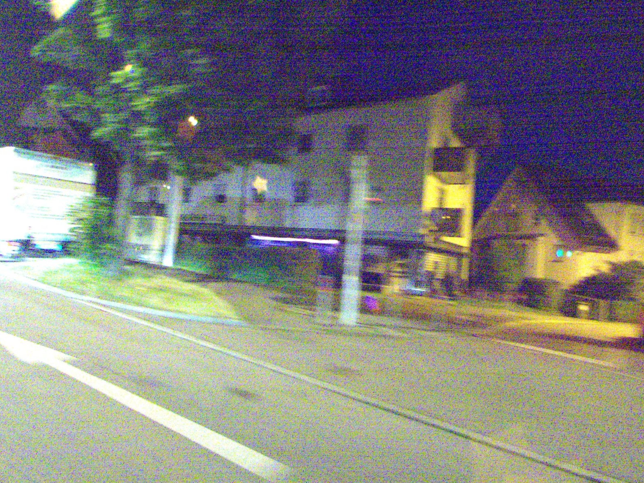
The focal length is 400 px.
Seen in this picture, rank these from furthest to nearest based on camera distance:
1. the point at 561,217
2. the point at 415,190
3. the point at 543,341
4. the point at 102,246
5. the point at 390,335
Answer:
1. the point at 561,217
2. the point at 415,190
3. the point at 543,341
4. the point at 102,246
5. the point at 390,335

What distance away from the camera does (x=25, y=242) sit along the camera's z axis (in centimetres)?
1012

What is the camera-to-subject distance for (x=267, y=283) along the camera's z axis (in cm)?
1289

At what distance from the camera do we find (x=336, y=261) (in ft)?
67.9

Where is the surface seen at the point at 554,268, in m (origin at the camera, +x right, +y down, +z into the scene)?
(17.71, 1.98, 31.45)

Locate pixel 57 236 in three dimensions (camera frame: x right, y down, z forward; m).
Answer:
(-7.41, -0.13, 10.71)

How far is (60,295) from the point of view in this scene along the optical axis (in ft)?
25.2

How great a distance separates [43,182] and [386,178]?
14071 millimetres

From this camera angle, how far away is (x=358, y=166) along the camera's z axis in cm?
866

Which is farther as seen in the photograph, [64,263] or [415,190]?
[415,190]

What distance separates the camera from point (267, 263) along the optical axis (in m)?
12.9

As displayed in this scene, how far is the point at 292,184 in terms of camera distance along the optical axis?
22.3 meters

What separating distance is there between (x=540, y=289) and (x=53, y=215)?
22.6 meters

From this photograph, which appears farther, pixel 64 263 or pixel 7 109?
pixel 7 109

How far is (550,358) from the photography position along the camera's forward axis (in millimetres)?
7516

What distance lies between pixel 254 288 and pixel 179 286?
8.26ft

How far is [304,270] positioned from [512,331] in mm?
6418

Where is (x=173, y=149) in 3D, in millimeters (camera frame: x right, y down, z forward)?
(-3161, -1879, 8319)

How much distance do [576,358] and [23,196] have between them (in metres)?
13.2

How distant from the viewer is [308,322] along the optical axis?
25.7 ft

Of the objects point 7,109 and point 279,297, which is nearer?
point 279,297

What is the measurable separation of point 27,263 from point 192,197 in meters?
15.0

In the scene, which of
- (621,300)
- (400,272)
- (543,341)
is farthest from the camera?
(621,300)
